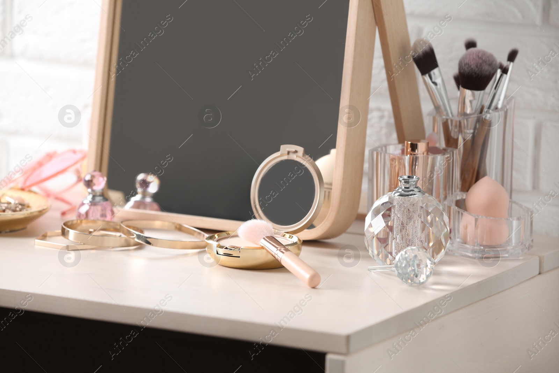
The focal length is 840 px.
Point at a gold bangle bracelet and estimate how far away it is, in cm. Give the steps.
Location: (166, 226)
Edges: (122, 226), (205, 241)
Apparent size = √((205 - 122)² + (241 - 226)²) = 84 px
Physical size ≈ 7.2 cm
Distance = focal length · physical size / apparent size = 840 · 7.2 / 84 = 72.0 cm
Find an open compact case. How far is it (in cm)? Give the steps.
Location: (276, 206)
Edges: (232, 266), (312, 159)
Apparent size = √((312 - 232)² + (266 - 159)²) = 134 px
Physical size ≈ 11.2 cm
Distance = focal length · physical size / apparent size = 840 · 11.2 / 134 = 70.2 cm
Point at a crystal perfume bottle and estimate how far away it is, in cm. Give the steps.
Location: (406, 223)
Edges: (365, 237), (443, 209)
Apparent size = √((443 - 365)² + (237 - 209)²) = 83 px
Physical size ≈ 6.3 cm
Distance = focal length · physical size / apparent size = 840 · 6.3 / 83 = 63.8 cm
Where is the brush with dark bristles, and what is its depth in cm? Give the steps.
Location: (472, 106)
Edges: (466, 191), (478, 48)
Apparent size = √((478 - 466)² + (191 - 48)²) = 144 px
Physical size ≈ 11.8 cm
Distance = focal length · physical size / apparent size = 840 · 11.8 / 144 = 68.8 cm
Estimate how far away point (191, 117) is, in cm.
75.3
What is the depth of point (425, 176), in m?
0.69
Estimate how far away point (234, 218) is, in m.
0.75
